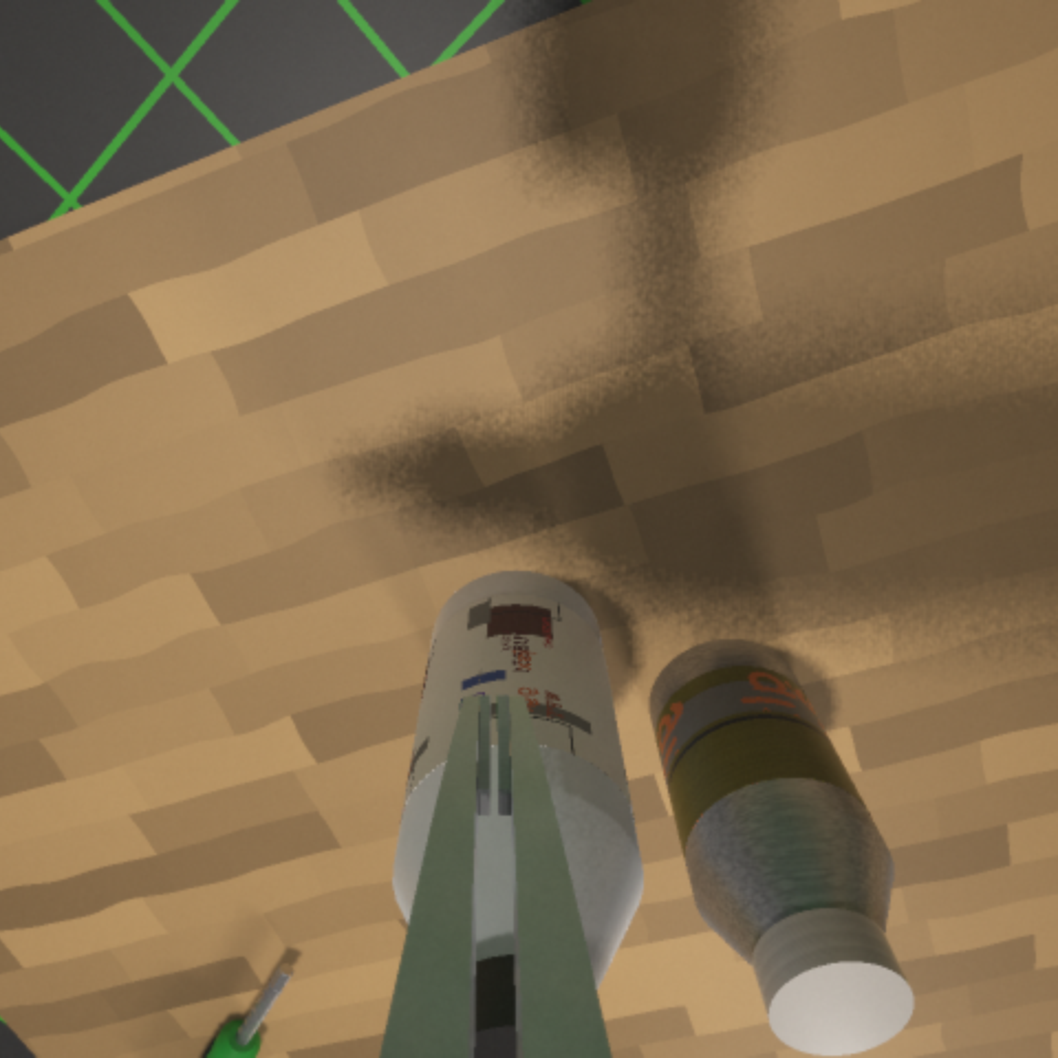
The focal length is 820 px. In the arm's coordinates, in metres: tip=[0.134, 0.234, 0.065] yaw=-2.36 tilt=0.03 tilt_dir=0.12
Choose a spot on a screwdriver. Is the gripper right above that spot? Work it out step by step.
Screwdriver: pixel (243, 1032)
Going straight down, the gripper lands at: (502, 456)
Offset right in the picture ≈ -0.104 m
Offset up in the picture ≈ -0.239 m
Picture right, in the arm's axes = (cos(yaw), sin(yaw)) = (cos(-2.36), sin(-2.36)) = (-0.710, -0.704)
Picture up, in the arm's axes = (-sin(yaw), cos(yaw)) = (0.704, -0.710)
Move = offset right × picture right + offset up × picture up = -0.104 × (-0.710, -0.704) + (-0.239) × (0.704, -0.710) = (-0.094, 0.243) m
New position = tip + move = (0.134, 0.234) + (-0.094, 0.243) = (0.040, 0.477) m
Length of the move = √((-0.094)² + 0.243²) = 0.261 m
Lined up (within 0.02 m)? 0.261 ≥ 0.02, so no
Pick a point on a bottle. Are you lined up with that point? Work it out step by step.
Bottle: pixel (583, 761)
Going straight down, the gripper lands at: (502, 456)
Offset right in the picture ≈ 0.019 m
Offset up in the picture ≈ -0.041 m
Picture right, in the arm's axes = (cos(yaw), sin(yaw)) = (cos(-2.36), sin(-2.36)) = (-0.710, -0.704)
Picture up, in the arm's axes = (-sin(yaw), cos(yaw)) = (0.704, -0.710)
Move = offset right × picture right + offset up × picture up = 0.019 × (-0.710, -0.704) + (-0.041) × (0.704, -0.710) = (-0.042, 0.016) m
New position = tip + move = (0.134, 0.234) + (-0.042, 0.016) = (0.092, 0.250) m
Length of the move = √((-0.042)² + 0.016²) = 0.045 m
Lined up (within 0.02 m)? 0.045 ≥ 0.02, so no
